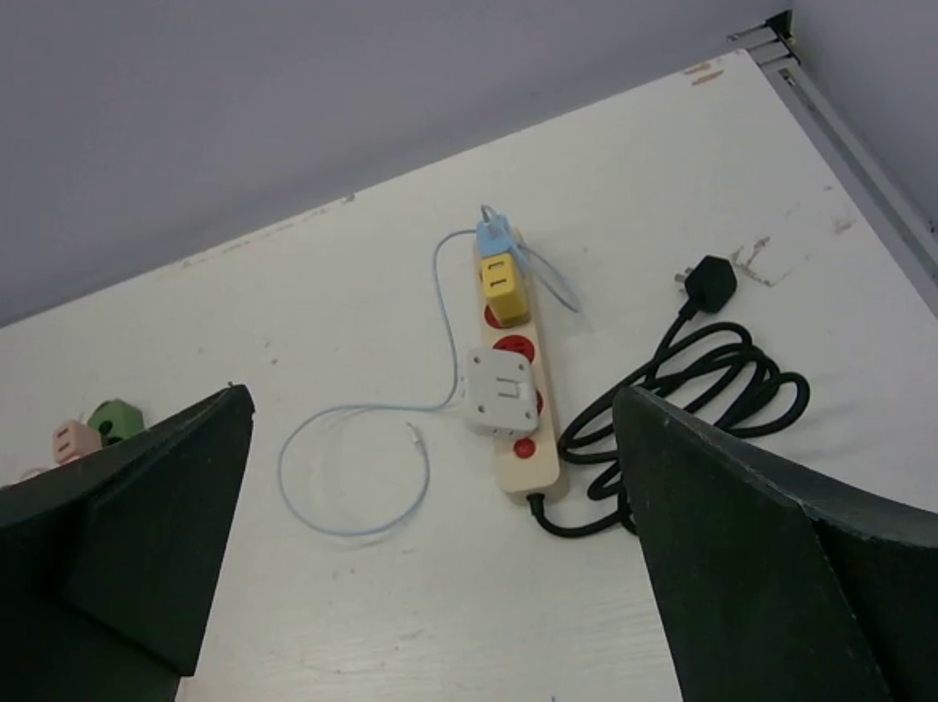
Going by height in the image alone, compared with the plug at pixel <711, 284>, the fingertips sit lower.
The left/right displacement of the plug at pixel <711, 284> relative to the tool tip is 20.4 centimetres to the right.
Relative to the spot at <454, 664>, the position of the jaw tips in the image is higher.
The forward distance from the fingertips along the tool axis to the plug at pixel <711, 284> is 24.2 centimetres.
